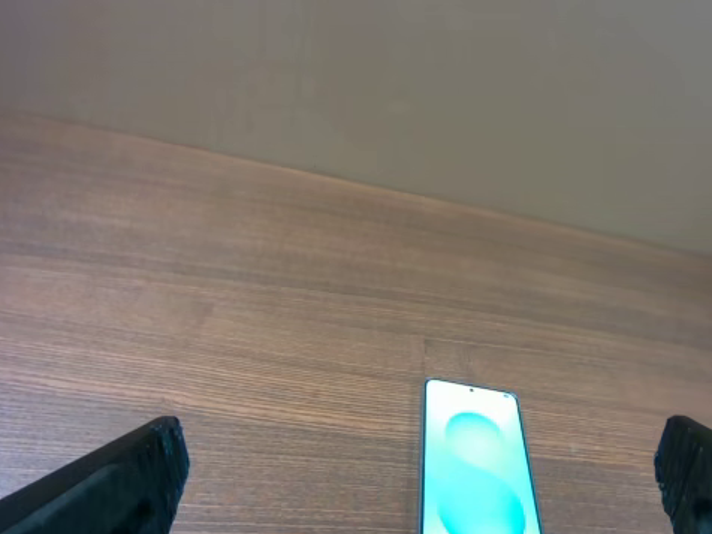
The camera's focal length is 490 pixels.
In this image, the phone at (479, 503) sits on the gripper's right.
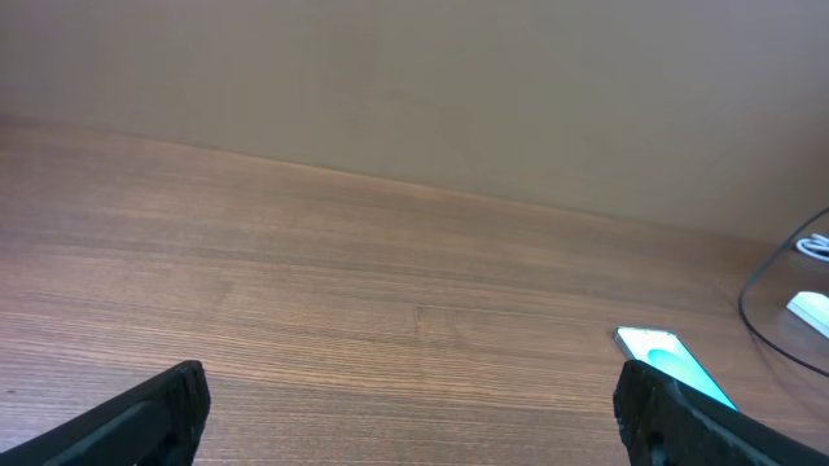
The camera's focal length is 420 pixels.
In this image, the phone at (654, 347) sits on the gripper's right.
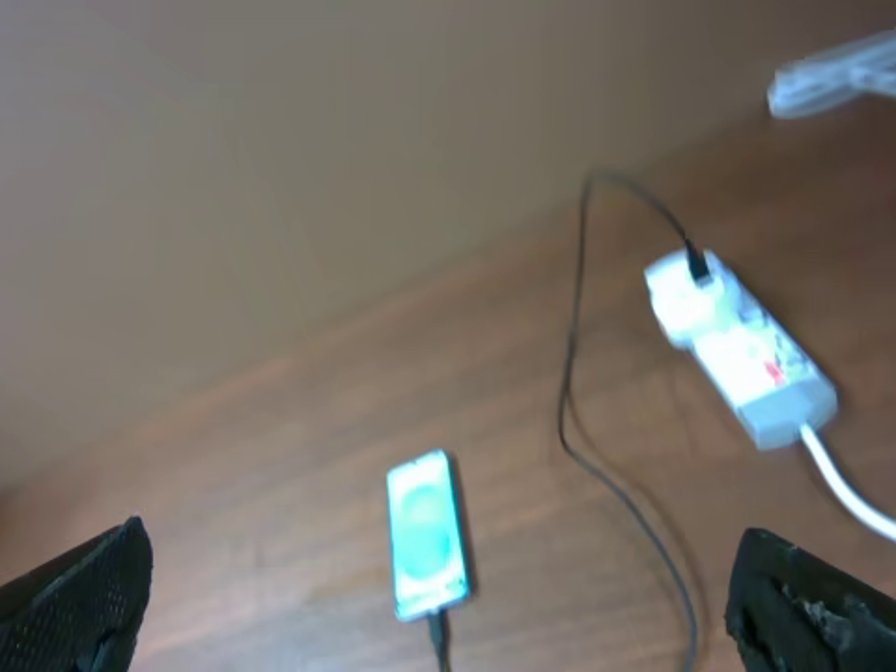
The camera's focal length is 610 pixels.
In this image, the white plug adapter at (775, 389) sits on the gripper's right.
